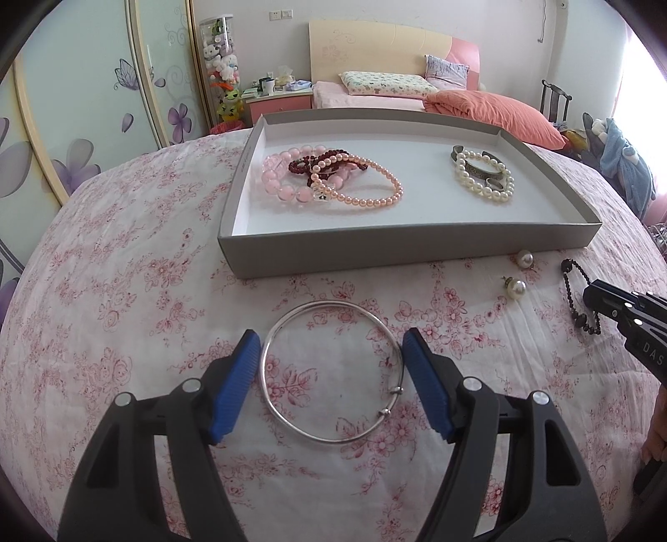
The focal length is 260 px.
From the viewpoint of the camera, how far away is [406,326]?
0.422 feet

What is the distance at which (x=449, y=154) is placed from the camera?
0.811 feet

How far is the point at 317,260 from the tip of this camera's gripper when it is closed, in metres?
0.042

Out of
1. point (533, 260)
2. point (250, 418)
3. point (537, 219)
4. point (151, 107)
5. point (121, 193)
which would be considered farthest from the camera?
point (151, 107)

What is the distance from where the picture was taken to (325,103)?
1.272 m

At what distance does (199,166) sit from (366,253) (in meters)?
0.226

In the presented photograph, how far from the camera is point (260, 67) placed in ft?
4.835

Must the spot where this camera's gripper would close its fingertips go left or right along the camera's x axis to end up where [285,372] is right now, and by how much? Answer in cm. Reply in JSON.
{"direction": "left", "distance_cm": 2.2}

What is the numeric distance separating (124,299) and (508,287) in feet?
0.854

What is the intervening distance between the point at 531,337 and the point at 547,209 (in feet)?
0.577

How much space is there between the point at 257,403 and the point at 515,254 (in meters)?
0.195

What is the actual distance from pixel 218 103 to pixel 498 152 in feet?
6.755

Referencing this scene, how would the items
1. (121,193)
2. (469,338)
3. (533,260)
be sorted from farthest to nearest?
(121,193) → (533,260) → (469,338)

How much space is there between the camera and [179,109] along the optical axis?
1190 millimetres

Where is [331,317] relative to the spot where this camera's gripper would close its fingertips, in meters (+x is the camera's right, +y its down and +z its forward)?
(0.000, -0.011, 0.002)

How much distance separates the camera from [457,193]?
0.660ft

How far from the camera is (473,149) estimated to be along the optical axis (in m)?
0.267

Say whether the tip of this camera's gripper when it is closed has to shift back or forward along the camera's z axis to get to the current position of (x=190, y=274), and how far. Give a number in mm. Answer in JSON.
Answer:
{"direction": "forward", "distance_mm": 19}

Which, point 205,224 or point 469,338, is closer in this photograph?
point 469,338

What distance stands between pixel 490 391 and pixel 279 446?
0.288 ft

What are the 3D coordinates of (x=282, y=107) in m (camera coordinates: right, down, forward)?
(-0.352, -1.153, 1.510)

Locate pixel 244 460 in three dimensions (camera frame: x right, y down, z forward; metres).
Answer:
(-0.039, 0.084, 0.086)

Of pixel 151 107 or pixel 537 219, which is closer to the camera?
pixel 537 219

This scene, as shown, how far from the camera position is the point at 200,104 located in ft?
4.947

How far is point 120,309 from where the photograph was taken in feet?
0.428

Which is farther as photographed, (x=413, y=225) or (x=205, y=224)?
(x=205, y=224)

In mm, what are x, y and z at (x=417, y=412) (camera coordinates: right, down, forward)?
(39, 65, 101)
